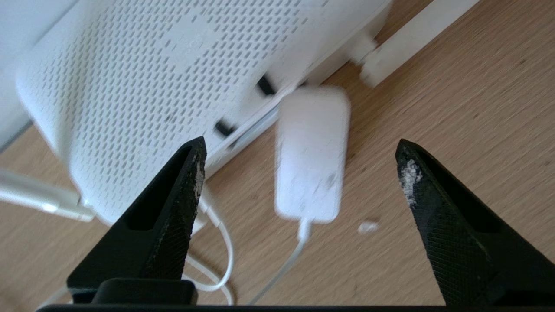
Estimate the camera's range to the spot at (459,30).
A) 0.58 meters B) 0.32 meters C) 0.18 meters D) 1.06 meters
C)
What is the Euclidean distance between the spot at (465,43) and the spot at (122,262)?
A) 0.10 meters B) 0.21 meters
B)
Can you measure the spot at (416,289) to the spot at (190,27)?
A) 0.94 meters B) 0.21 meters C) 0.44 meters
B)
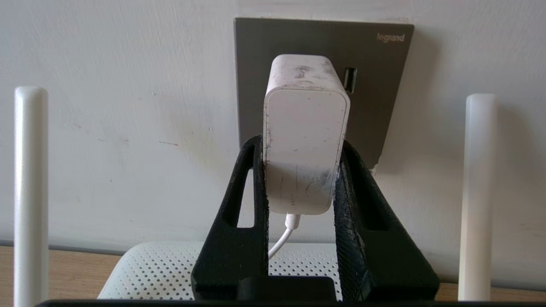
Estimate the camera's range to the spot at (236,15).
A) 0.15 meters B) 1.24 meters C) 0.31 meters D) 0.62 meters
A)
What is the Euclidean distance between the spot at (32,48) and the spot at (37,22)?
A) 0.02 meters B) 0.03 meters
A)
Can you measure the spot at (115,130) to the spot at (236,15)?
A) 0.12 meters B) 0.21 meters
A)
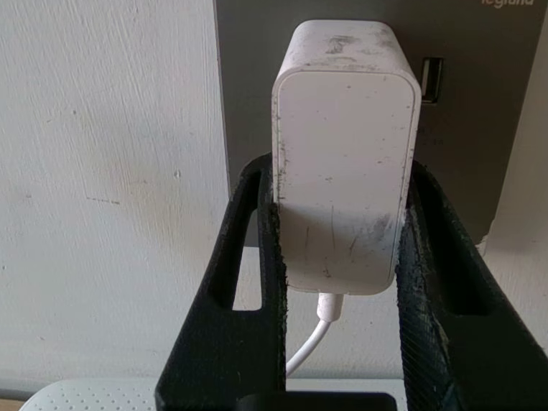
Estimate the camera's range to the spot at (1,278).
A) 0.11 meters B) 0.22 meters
B)
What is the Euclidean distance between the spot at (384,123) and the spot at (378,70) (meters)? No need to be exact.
0.01 meters
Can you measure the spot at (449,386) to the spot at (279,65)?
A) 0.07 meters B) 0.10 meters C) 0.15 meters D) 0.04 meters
B)
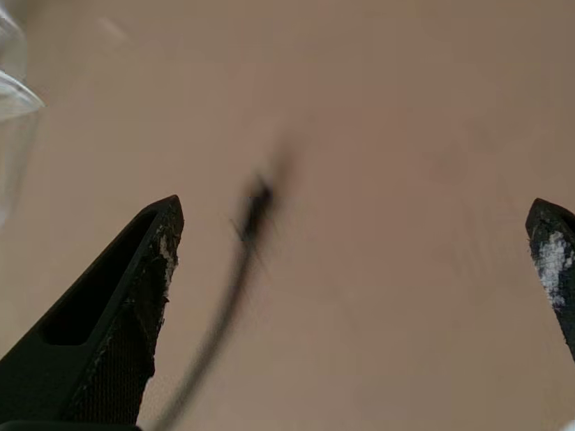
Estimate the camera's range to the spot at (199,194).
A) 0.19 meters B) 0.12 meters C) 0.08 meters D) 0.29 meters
D)
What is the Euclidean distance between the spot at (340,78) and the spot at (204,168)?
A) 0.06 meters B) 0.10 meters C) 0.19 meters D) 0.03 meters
B)
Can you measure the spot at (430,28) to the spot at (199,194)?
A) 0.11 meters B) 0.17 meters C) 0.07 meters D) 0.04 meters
B)
